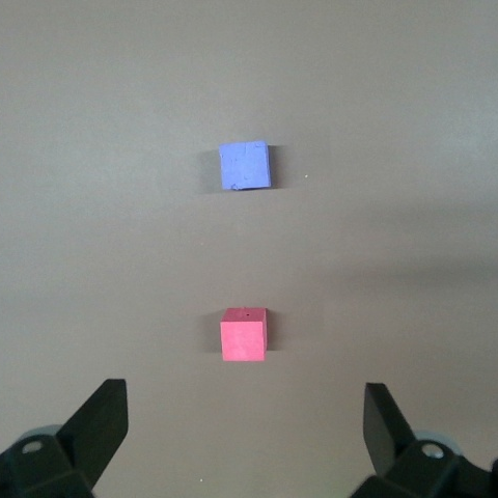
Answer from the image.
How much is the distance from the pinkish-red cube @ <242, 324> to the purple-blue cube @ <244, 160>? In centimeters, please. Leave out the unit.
22

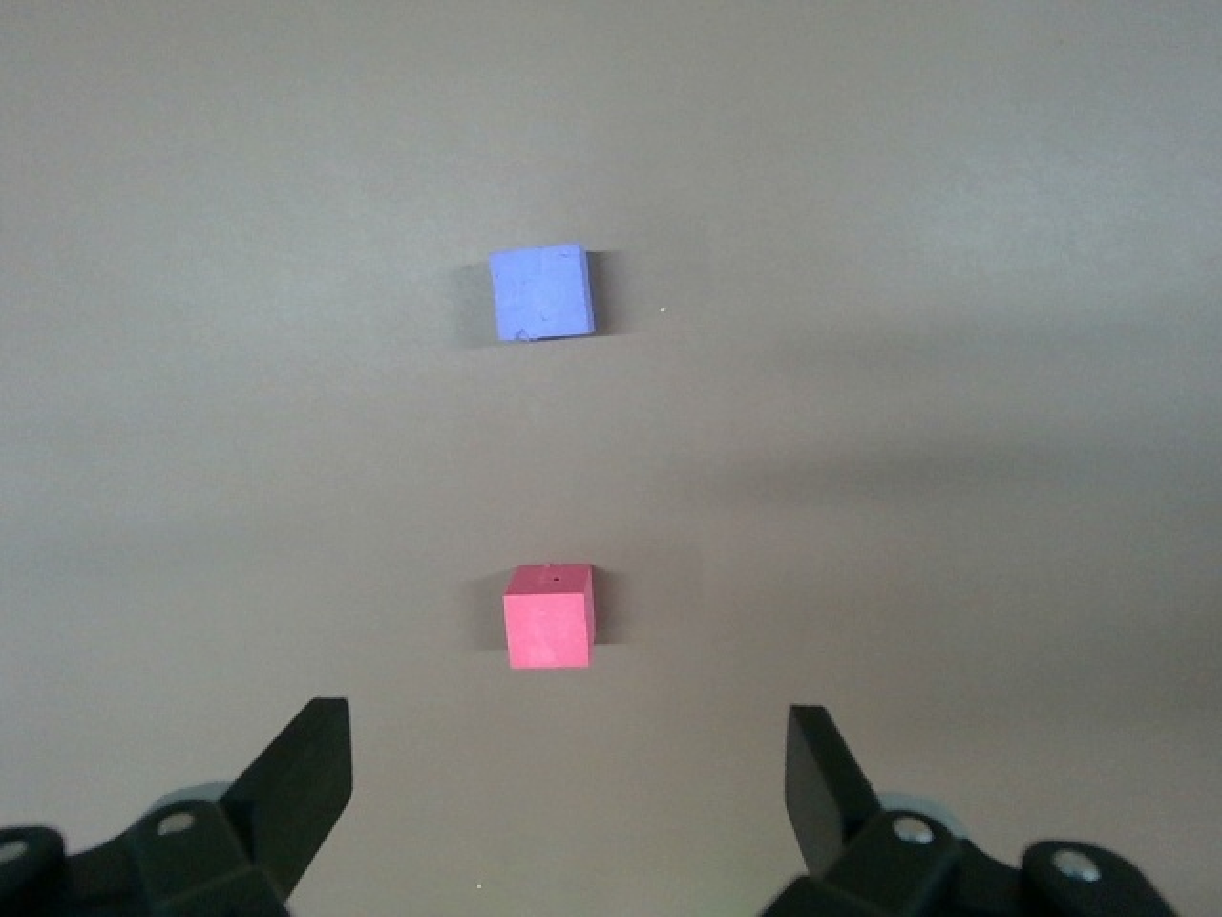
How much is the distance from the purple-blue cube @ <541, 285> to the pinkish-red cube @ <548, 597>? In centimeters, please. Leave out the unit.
22

